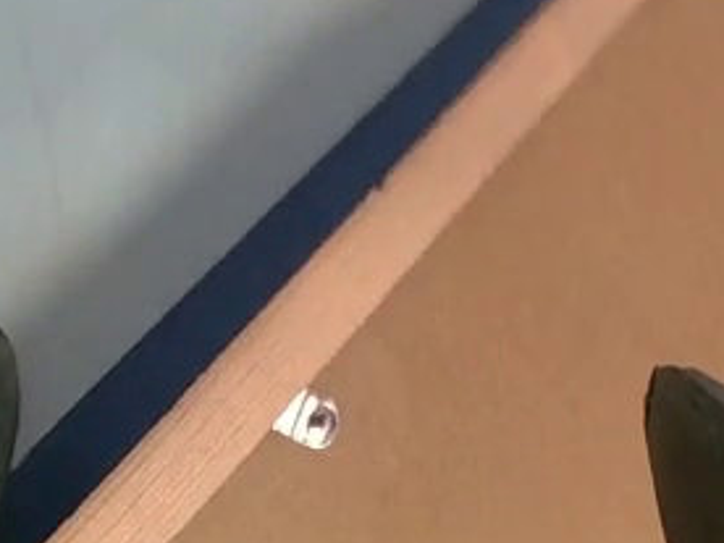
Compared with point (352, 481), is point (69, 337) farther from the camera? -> No.
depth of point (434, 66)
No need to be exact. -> Looks like 193 mm.
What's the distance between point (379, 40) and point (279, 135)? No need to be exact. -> Looks like 27 mm.
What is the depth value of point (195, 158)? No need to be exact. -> 166 mm.
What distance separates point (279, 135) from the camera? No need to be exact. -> Point (279, 135) sits about 176 mm away.
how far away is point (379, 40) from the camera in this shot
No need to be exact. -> Depth: 188 mm.
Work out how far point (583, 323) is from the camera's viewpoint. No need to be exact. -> About 224 mm from the camera.
